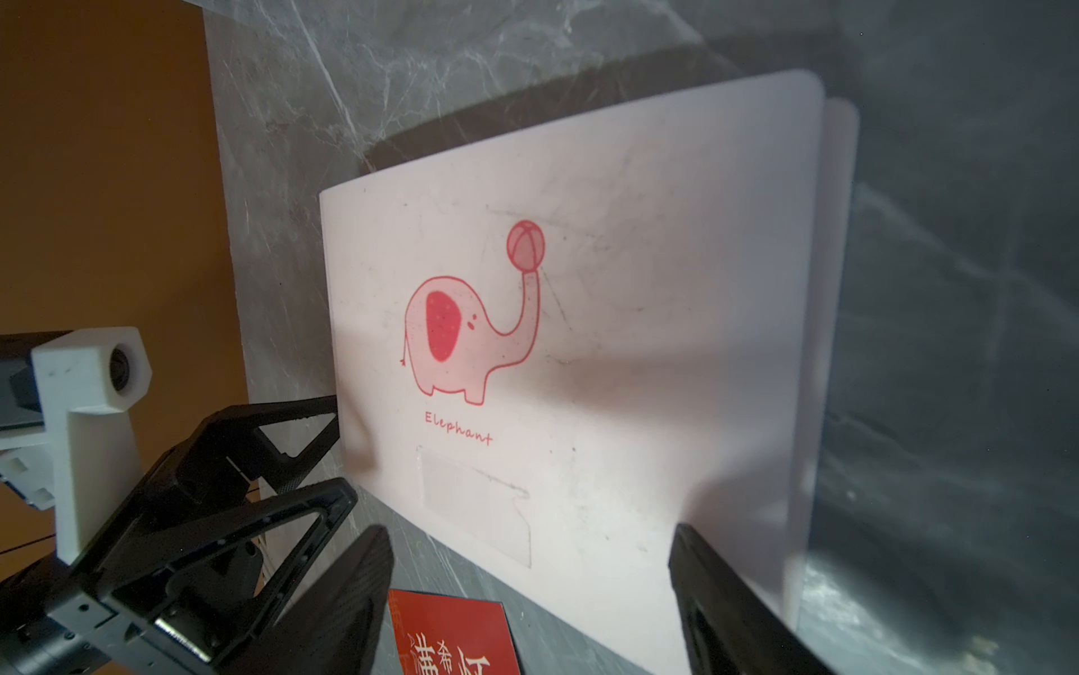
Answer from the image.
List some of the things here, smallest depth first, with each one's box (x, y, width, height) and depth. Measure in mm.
1. white elephant notebook: [321, 71, 535, 603]; 117 mm
2. red booklet: [388, 590, 132, 85]; 231 mm

